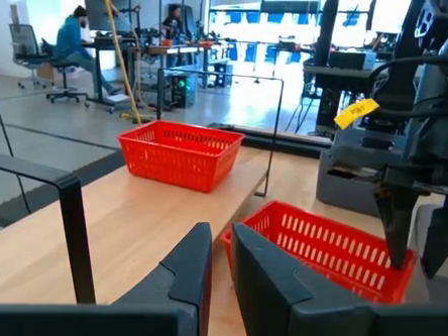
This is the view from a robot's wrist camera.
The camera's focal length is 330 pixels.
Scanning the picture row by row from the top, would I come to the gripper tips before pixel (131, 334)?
yes

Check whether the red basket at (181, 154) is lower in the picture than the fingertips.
no

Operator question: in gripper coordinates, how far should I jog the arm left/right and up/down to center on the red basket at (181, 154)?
left 2.2 cm, then down 5.1 cm

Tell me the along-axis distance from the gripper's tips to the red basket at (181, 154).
31.0 cm

